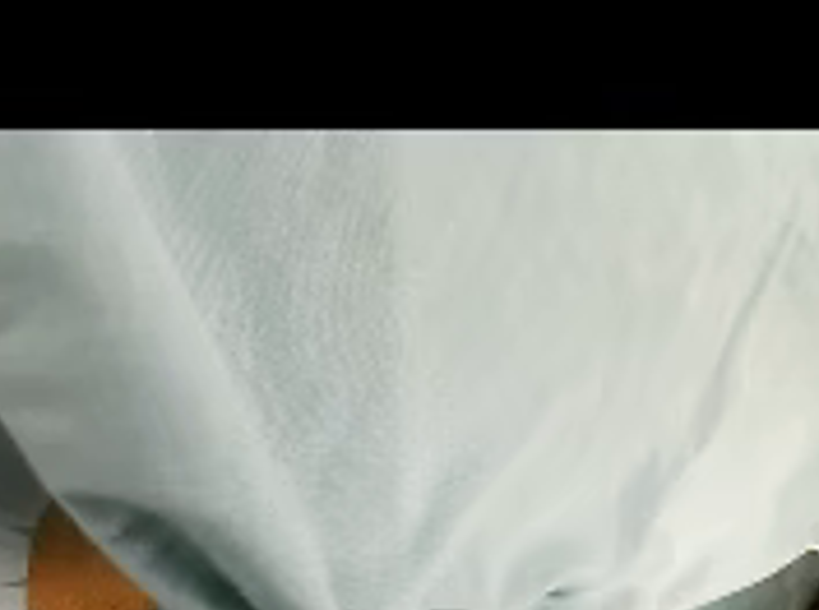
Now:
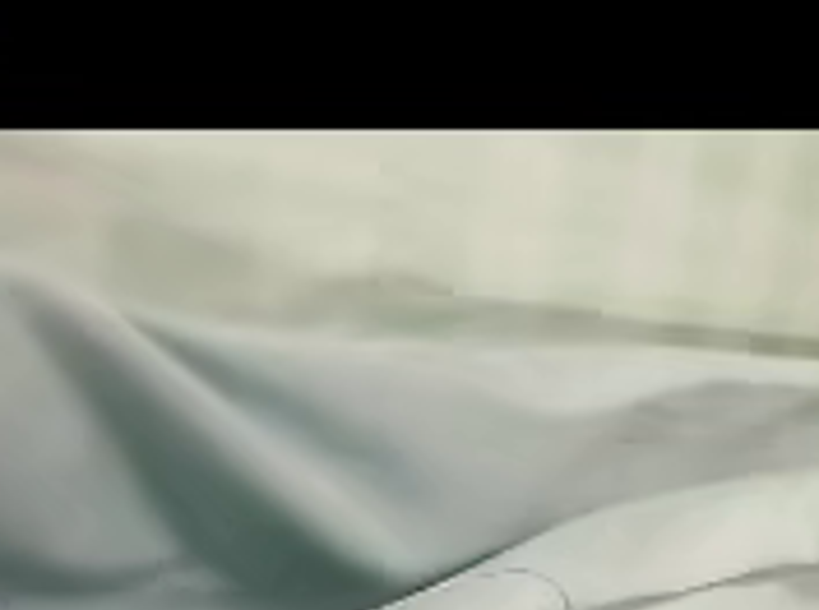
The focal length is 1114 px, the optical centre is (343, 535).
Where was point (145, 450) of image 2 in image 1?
out of view
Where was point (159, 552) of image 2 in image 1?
out of view
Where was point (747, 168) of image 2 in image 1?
out of view
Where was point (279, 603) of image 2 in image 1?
out of view
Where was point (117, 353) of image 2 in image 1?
out of view
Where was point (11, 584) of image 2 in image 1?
out of view
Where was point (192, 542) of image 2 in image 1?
out of view
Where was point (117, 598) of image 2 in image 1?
out of view
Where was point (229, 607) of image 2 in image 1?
out of view
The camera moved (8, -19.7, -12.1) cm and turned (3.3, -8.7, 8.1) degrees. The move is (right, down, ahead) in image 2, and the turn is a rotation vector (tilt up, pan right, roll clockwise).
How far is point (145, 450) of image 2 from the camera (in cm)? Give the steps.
Match in image 1: out of view, so can't triangulate
Depth by eye ≈ 25.2 cm
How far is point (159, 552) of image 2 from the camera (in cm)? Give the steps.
Match in image 1: out of view, so can't triangulate
Depth by eye ≈ 26.7 cm
